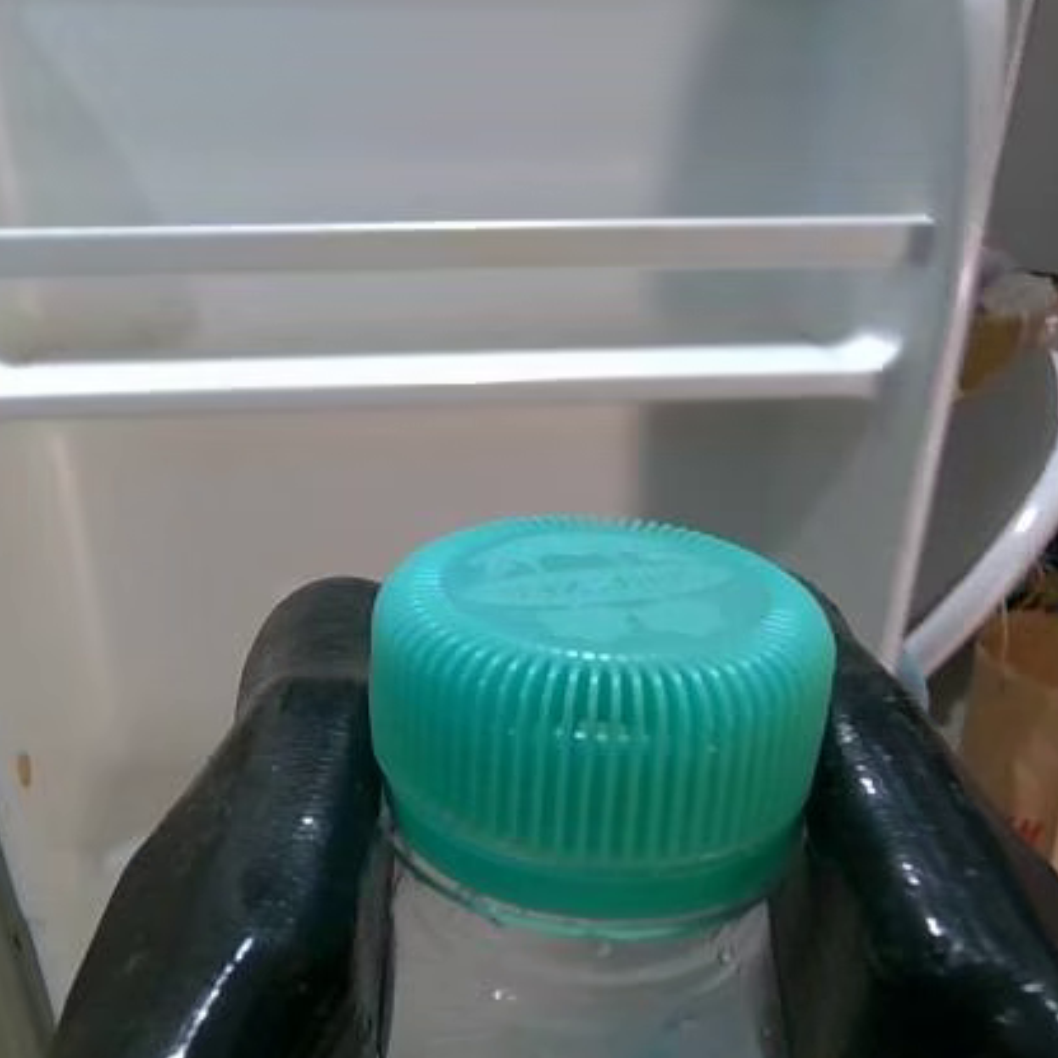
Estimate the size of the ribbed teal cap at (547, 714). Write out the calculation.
Physical span ≈ 2.9 cm
Edges: (373, 702), (820, 735)
Span in the image = sqrt((820 - 373)^2 + (735 - 702)^2) = 448 px
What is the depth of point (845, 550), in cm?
41.0
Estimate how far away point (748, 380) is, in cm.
36.4
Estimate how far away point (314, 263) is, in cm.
32.4
